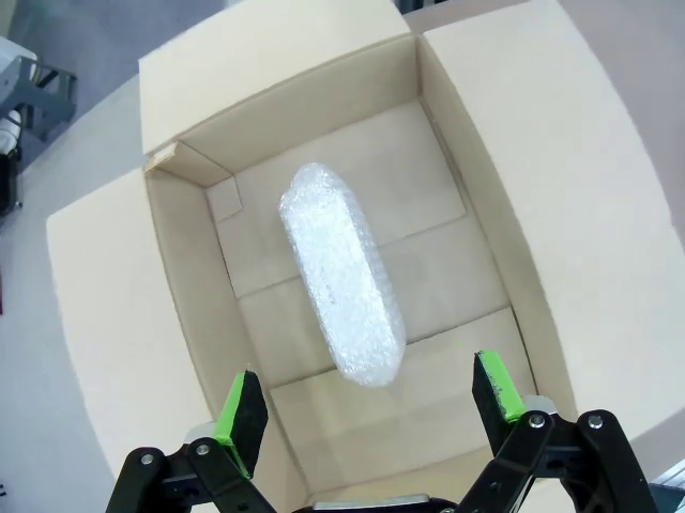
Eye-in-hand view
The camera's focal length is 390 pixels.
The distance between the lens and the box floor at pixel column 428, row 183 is 13.6 inches.
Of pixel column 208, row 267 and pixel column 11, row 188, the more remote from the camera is pixel column 11, row 188.
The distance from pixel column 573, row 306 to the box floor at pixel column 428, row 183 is 6.9 inches.
